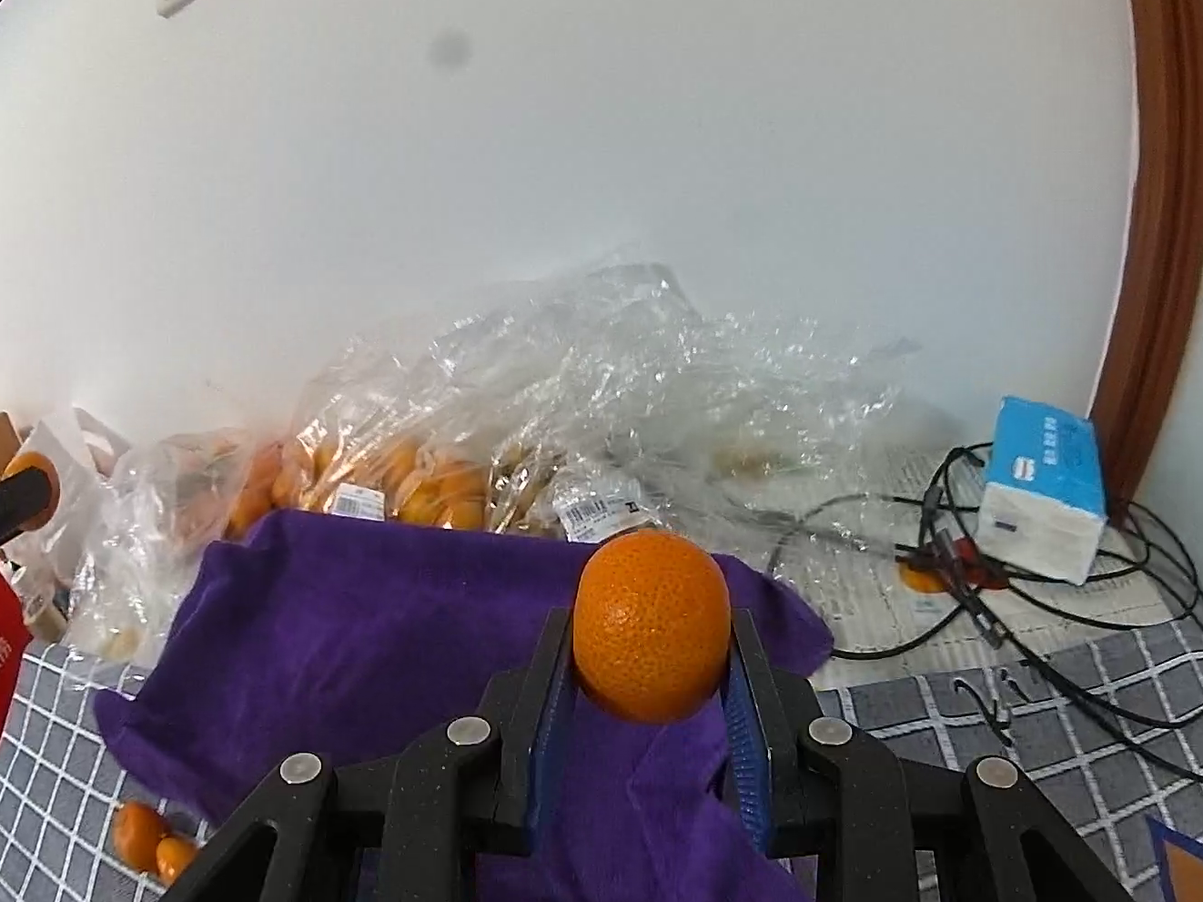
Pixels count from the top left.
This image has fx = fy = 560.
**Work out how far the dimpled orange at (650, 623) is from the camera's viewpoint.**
97 millimetres

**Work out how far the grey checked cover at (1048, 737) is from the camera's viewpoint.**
214 millimetres

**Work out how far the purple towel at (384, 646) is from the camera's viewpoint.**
292 millimetres

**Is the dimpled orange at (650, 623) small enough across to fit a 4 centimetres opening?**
Yes

